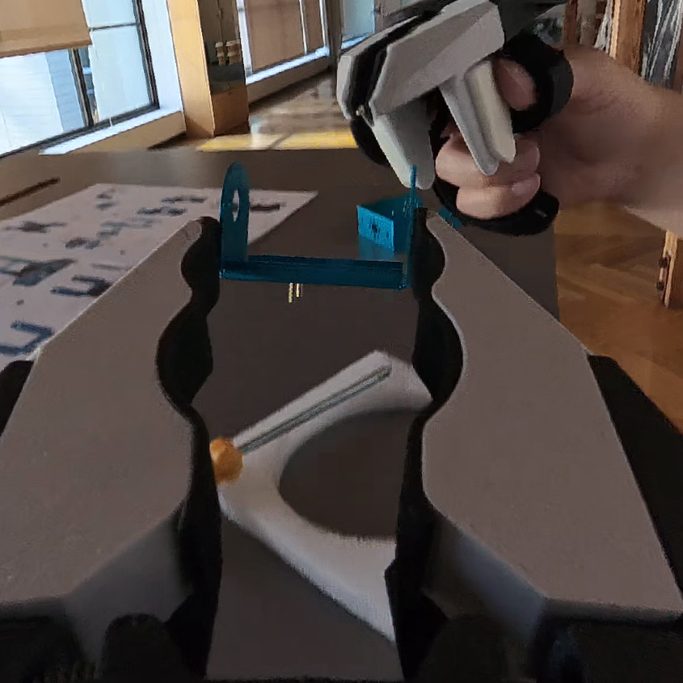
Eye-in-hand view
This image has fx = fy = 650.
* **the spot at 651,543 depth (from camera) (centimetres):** 7.2
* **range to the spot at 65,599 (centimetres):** 6.5
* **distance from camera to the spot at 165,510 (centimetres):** 7.3
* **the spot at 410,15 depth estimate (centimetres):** 26.7
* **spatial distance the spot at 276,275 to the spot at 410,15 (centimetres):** 18.1
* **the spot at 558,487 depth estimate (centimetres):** 7.7
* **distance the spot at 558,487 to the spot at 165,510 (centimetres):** 4.4
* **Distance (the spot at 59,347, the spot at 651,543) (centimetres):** 8.0
